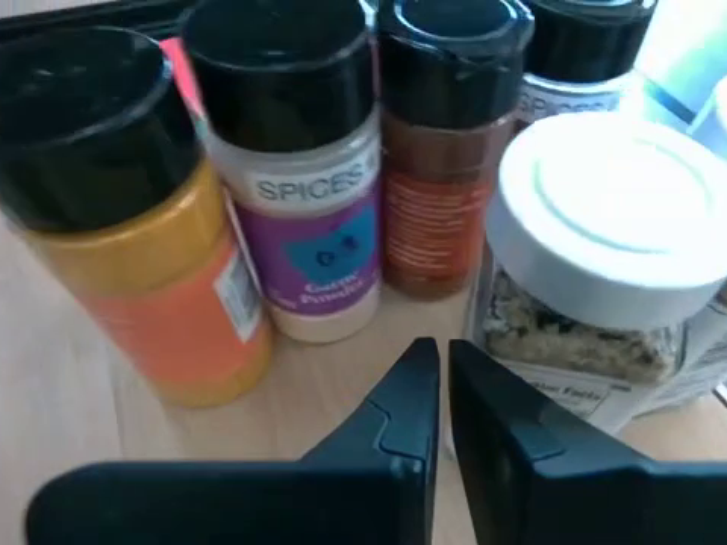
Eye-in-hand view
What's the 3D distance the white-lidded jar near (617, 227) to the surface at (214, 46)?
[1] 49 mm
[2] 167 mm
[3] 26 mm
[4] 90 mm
4
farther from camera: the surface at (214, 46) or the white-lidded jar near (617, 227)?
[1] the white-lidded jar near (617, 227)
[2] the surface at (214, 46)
2
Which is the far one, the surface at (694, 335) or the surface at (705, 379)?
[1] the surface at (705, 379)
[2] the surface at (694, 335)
1
